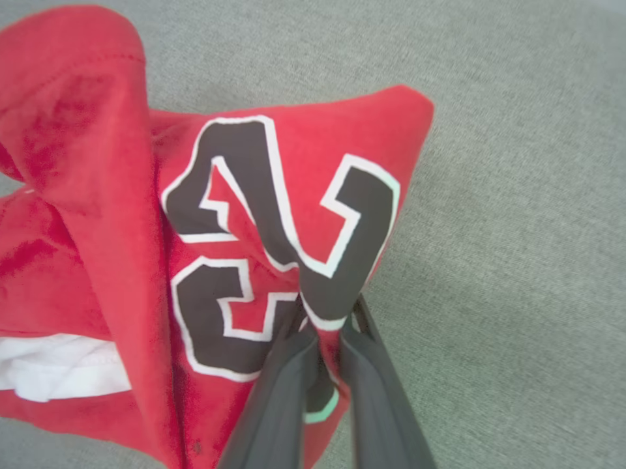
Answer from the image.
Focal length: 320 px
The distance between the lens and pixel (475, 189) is 168 mm.
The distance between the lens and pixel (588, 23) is 202 mm.
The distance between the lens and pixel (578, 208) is 162 mm.
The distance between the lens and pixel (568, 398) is 142 mm.
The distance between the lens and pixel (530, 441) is 140 mm.
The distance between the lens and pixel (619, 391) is 141 mm.
